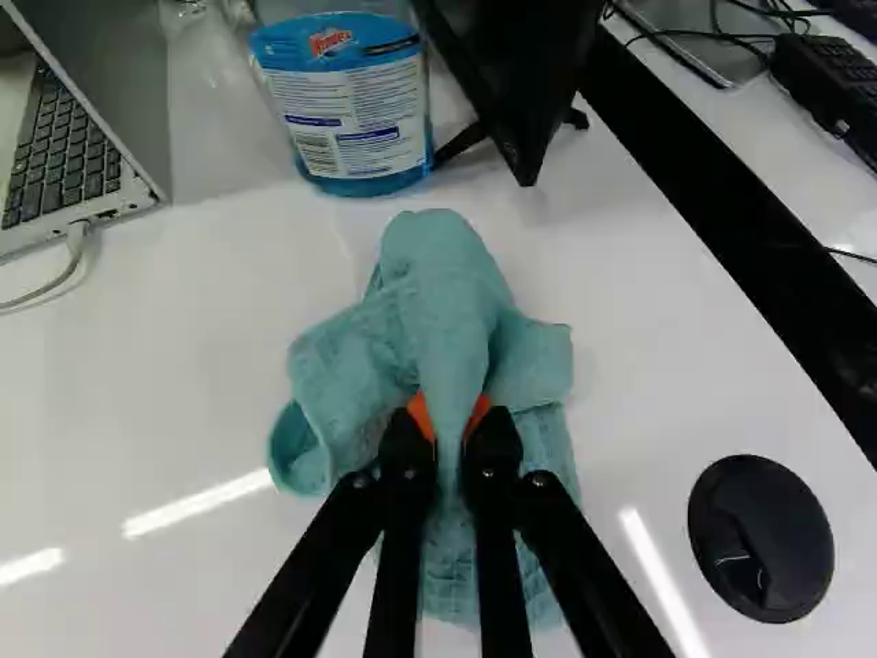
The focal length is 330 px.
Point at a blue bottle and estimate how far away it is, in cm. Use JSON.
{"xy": [348, 103], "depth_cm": 20.1}
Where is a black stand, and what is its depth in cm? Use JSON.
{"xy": [511, 81], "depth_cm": 19.6}
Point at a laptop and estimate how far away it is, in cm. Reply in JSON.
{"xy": [84, 130], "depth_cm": 28.0}
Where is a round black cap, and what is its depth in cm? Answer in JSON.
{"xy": [759, 538], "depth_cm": 18.2}
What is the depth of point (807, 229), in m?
0.259
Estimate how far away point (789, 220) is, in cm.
26.5
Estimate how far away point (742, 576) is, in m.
0.176
